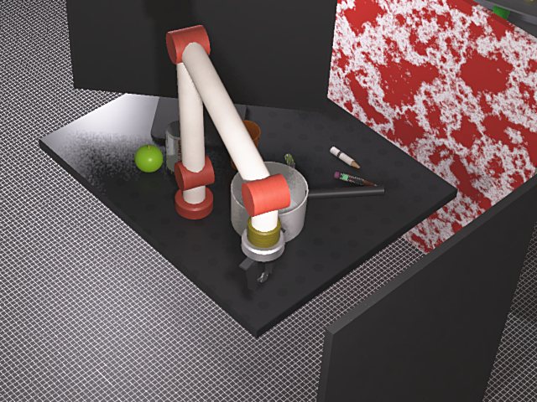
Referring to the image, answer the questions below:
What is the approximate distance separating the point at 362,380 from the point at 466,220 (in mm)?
1006

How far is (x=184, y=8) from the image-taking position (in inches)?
103.84

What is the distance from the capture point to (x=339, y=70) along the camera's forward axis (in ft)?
11.206

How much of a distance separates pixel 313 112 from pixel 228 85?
0.253 metres

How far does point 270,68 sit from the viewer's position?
2.734 metres

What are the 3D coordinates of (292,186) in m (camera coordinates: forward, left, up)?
(2.672, -0.054, 0.033)

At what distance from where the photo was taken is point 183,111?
8.099 ft

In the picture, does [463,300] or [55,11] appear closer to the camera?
[463,300]

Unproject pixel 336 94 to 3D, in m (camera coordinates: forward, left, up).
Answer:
(3.481, -0.199, 0.315)

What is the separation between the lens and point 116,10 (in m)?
2.659

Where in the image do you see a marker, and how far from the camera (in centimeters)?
(344, 157), 279.1 centimeters

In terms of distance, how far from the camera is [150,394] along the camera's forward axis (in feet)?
10.274

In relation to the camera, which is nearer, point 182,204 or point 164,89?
point 182,204

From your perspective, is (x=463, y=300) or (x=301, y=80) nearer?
(x=463, y=300)

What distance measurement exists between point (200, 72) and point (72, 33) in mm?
534

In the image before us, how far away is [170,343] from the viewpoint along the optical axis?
3251 mm

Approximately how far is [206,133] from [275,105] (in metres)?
0.178

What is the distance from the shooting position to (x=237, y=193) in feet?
8.735
